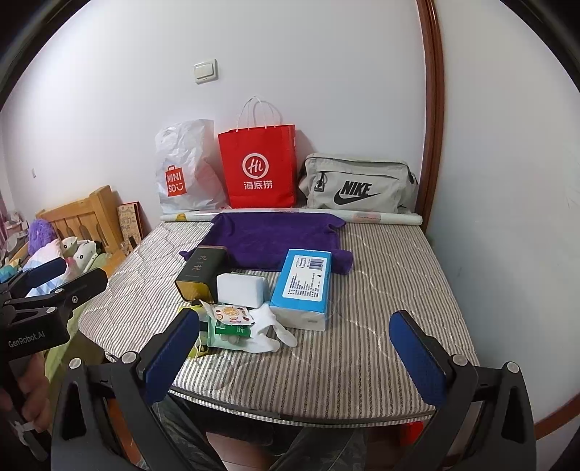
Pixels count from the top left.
Looking at the blue box, how wide is it?
(A) 9.1 cm
(B) 4.4 cm

(A) 9.1 cm

Edge to edge, how wide is the white block at pixel [236, 288]?
(A) 10.6 cm
(B) 5.6 cm
(C) 2.9 cm
(D) 20.3 cm

(B) 5.6 cm

Ranking the blue box and the grey Nike bag by distance from the camera, which comes out farther?
(A) the grey Nike bag
(B) the blue box

(A) the grey Nike bag

How far from the camera would you say the white block at pixel [236, 288] is?
(A) 12.5 cm
(B) 37.5 cm
(C) 21.7 cm
(D) 65.0 cm

(B) 37.5 cm

